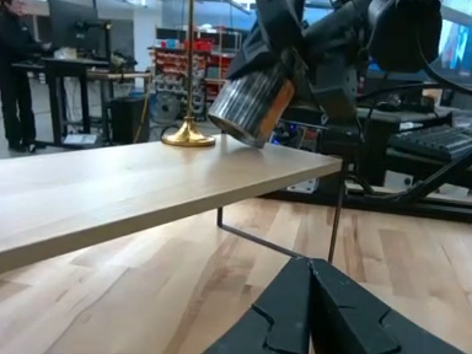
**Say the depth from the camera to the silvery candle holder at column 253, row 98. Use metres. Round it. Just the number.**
0.43

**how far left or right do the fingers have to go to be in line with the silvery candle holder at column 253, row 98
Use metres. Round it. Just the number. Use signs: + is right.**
-0.03

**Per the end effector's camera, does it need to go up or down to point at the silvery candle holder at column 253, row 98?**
up

